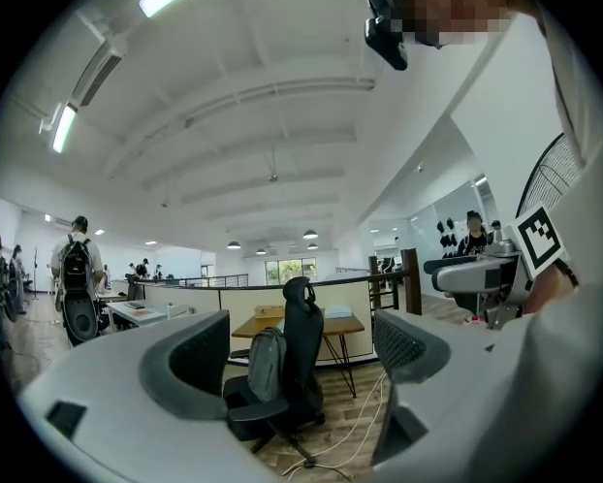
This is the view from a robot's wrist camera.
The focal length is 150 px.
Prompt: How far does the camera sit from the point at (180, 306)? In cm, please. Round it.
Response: 141 centimeters

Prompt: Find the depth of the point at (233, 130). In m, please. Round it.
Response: 2.17 meters

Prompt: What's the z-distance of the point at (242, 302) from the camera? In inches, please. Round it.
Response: 64 inches

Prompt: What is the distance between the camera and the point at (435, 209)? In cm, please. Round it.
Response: 286 centimeters

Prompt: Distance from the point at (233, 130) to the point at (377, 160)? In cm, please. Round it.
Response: 257 centimeters

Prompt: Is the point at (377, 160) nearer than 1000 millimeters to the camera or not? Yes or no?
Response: no

